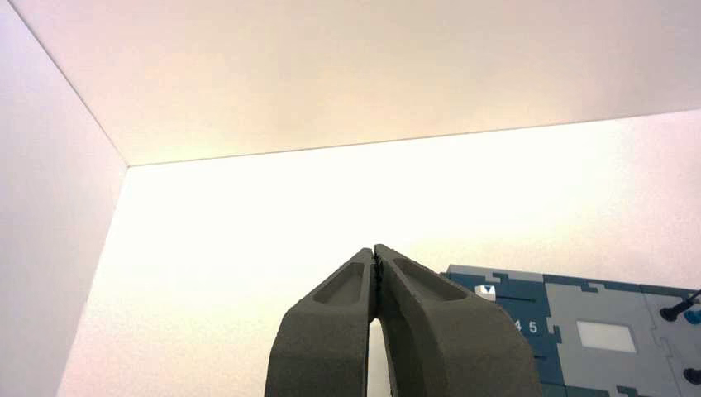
- distance the box at (579, 330) to the spot at (97, 262): 60.6 cm
- distance from camera to the spot at (601, 284): 37.3 cm
- foreground pick, the box at (579, 330) vs the spot at (57, 321): The box at (579, 330)
- closest to lens, the spot at (643, 356) or the spot at (522, 72): The spot at (643, 356)
- depth of the spot at (97, 262): 50.6 cm
- distance from the spot at (643, 356) to the spot at (57, 321): 64.3 cm
- camera-nearest of the spot at (548, 377) and the spot at (135, 60): The spot at (548, 377)
- 3D distance between the spot at (548, 377) and the spot at (601, 284): 12.1 cm
